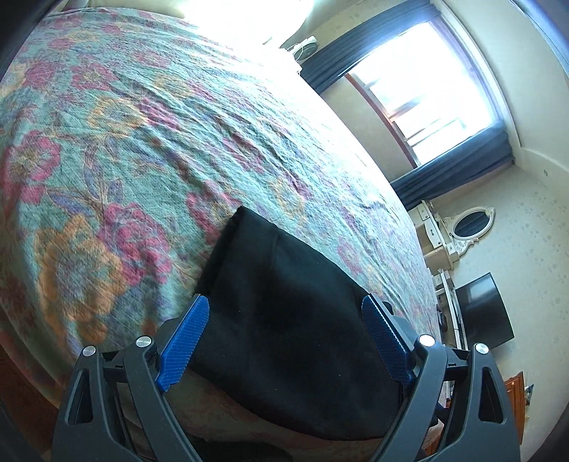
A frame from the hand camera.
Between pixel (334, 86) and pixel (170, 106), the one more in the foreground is pixel (170, 106).
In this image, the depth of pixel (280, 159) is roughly 38 centimetres.
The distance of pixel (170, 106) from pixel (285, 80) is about 87 centimetres.
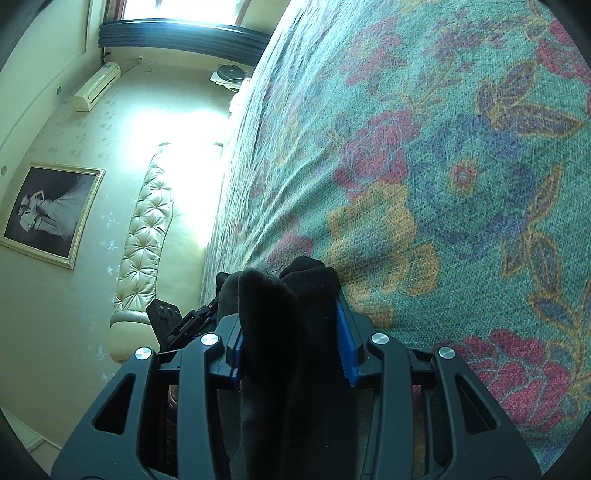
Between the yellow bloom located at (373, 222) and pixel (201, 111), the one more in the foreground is the yellow bloom located at (373, 222).
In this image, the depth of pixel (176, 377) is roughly 6 centimetres.
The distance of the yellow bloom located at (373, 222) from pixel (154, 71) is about 364 centimetres.
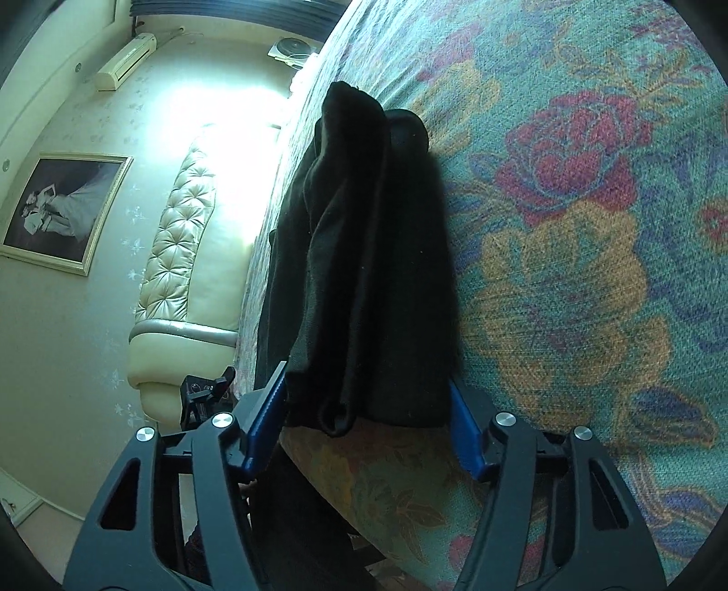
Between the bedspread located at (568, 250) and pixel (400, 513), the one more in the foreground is the bedspread located at (568, 250).
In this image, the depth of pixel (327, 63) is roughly 70 centimetres.
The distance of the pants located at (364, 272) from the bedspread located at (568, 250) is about 9 centimetres.
